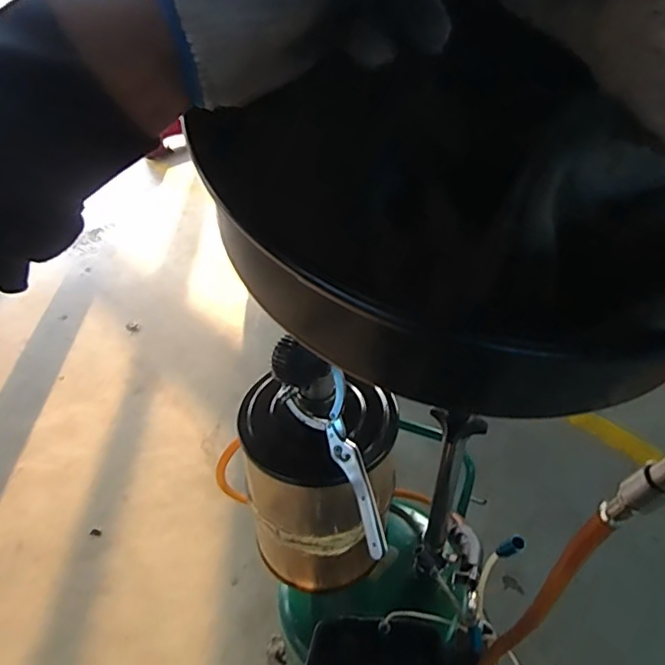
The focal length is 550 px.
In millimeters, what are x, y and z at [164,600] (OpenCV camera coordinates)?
(-549, 880, 1861)

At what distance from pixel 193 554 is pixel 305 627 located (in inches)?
38.55

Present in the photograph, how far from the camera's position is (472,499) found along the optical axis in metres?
1.17

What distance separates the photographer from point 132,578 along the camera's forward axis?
1923 millimetres

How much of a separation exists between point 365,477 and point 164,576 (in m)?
1.50

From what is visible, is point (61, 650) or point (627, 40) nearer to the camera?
point (627, 40)

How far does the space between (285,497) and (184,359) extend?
193.8cm

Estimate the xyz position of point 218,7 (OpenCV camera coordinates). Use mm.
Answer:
(-42, -120, 201)

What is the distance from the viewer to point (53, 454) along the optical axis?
244.5cm

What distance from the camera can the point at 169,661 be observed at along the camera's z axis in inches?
67.98

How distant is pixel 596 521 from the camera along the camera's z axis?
1.377ft

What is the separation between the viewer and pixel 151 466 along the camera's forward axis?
2181mm

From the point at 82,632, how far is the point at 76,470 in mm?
758

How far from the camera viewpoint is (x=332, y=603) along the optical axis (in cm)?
107.9

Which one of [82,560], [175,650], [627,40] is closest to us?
[627,40]

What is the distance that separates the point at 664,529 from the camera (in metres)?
1.98

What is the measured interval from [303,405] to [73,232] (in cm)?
47.3

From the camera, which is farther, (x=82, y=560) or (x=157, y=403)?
(x=157, y=403)

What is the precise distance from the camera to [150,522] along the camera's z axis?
2031 millimetres

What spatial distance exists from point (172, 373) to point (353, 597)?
1.88 meters

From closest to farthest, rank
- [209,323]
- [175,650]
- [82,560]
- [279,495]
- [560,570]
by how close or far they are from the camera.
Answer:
[560,570]
[279,495]
[175,650]
[82,560]
[209,323]

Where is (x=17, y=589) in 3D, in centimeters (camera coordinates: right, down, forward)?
(-104.3, 85.3, 190.3)

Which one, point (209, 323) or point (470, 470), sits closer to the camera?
point (470, 470)
